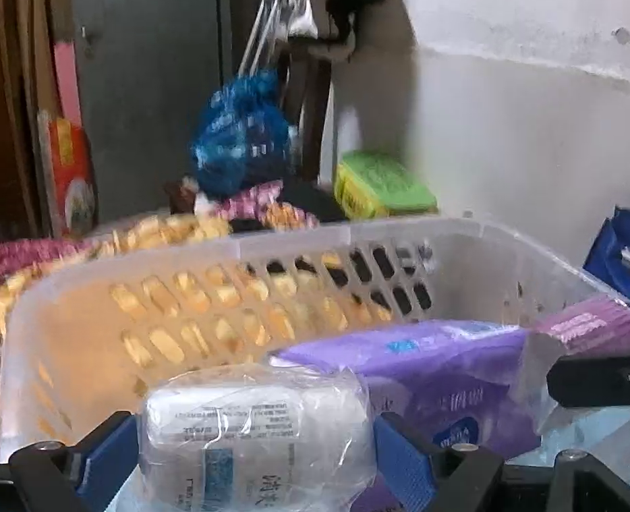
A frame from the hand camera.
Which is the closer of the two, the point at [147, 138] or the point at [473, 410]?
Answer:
the point at [473, 410]
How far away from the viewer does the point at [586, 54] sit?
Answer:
0.754m
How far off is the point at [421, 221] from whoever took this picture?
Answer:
0.307m
